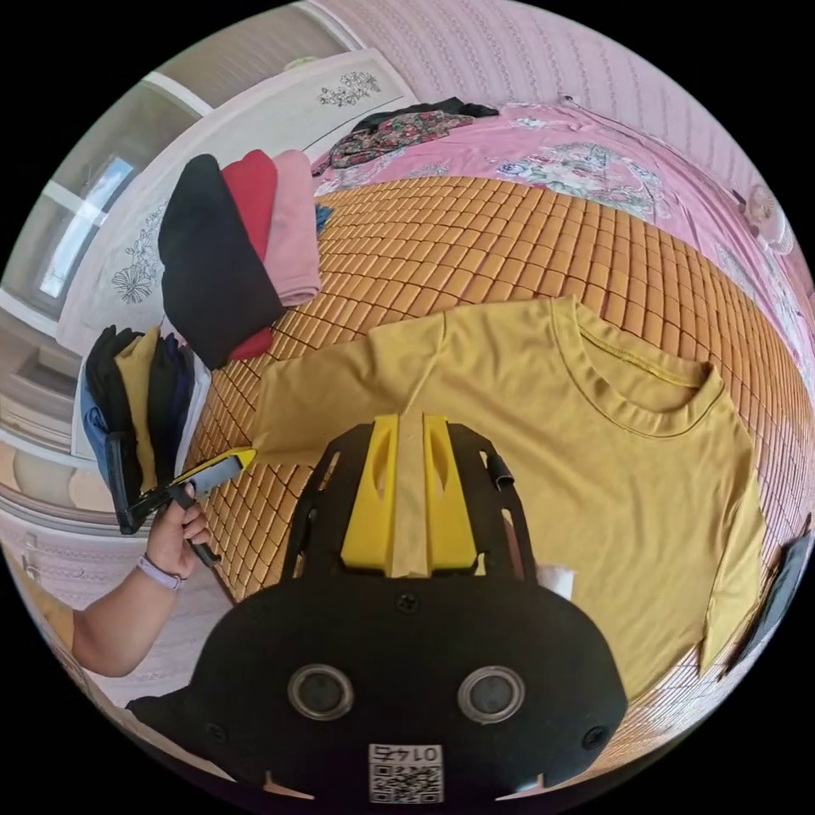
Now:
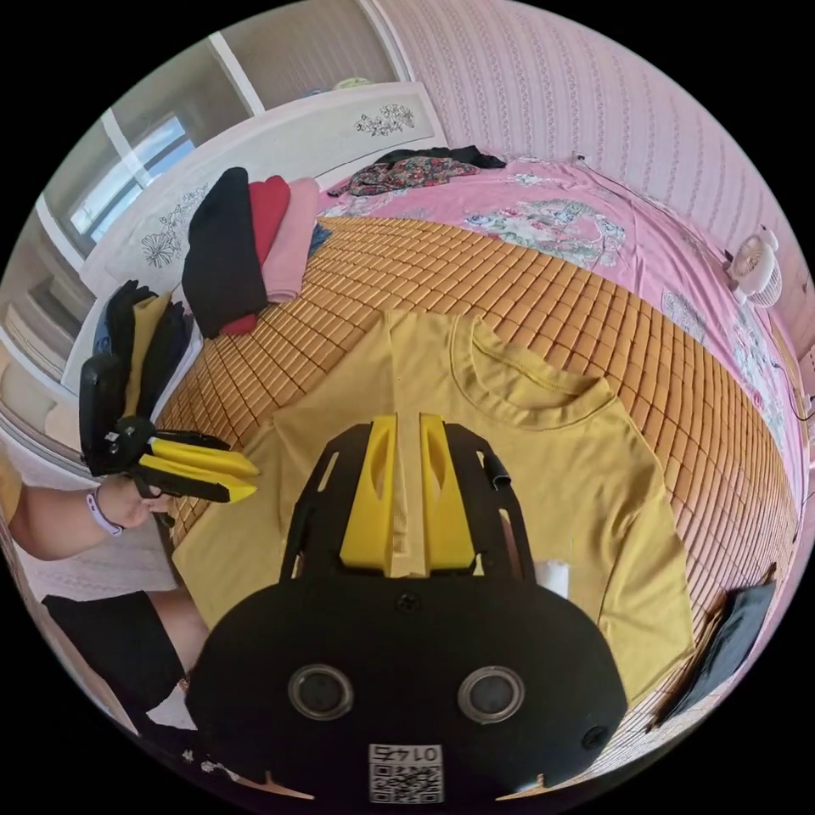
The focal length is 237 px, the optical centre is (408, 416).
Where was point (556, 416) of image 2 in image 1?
[685, 416]
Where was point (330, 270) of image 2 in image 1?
[351, 251]
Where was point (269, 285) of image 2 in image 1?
[279, 286]
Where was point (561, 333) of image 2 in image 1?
[665, 307]
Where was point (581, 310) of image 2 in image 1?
[669, 276]
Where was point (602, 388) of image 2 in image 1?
[715, 377]
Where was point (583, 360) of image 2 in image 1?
[691, 340]
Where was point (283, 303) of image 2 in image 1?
[302, 305]
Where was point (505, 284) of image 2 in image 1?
[587, 246]
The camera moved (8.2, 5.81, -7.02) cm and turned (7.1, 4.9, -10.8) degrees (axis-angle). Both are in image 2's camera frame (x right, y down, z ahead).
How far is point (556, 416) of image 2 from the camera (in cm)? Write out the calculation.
Same point in image 1: (685, 416)
Lens distortion: too large to triangulate
Estimated depth ≈ 20.8 cm
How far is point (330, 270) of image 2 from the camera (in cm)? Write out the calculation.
Same point in image 1: (351, 251)
Lens distortion: too large to triangulate
Estimated depth ≈ 40.0 cm
